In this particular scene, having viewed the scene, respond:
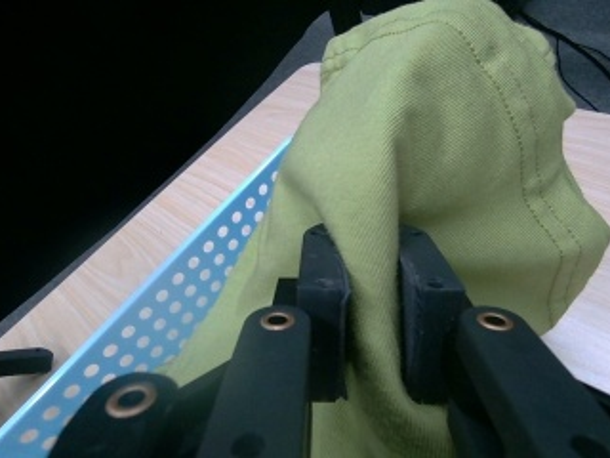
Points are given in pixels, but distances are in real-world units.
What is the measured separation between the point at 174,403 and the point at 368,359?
3.7 cm

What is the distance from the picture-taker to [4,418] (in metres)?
0.349

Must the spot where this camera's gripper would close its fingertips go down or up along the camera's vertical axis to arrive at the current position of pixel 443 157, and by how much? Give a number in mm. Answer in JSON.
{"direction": "up", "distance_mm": 24}

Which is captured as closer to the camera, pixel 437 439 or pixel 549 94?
pixel 437 439

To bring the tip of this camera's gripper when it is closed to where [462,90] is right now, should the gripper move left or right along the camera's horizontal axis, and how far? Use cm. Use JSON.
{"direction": "right", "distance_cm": 2.2}

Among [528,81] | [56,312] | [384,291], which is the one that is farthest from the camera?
[56,312]

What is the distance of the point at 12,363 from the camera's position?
343mm

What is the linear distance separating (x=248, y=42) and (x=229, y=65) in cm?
10.6

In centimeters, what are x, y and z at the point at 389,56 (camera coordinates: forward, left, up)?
(9.7, -2.0, 4.1)

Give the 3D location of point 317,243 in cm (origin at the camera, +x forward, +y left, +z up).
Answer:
(9.3, -0.3, -0.3)

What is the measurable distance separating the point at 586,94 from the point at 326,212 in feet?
4.732

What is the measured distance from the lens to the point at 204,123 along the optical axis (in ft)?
3.773

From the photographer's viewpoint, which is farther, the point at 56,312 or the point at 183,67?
the point at 183,67

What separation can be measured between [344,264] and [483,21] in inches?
2.83

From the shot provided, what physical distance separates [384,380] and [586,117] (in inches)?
15.41

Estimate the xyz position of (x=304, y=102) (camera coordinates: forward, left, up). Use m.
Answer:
(0.507, 0.001, 0.155)

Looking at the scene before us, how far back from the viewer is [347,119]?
0.319 feet

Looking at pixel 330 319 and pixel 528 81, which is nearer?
pixel 330 319

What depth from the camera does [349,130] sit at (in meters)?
0.095

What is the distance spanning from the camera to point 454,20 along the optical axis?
0.098 meters

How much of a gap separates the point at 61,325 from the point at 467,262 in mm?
403

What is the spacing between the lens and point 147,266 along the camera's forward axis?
1.354 feet

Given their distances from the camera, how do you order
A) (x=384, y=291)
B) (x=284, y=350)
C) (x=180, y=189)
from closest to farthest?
(x=284, y=350) → (x=384, y=291) → (x=180, y=189)

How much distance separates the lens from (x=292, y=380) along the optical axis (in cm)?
5.7

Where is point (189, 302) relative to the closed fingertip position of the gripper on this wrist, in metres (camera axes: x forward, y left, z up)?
(0.190, 0.097, -0.046)

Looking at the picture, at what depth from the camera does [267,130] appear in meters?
0.491

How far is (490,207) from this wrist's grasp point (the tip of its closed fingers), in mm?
40
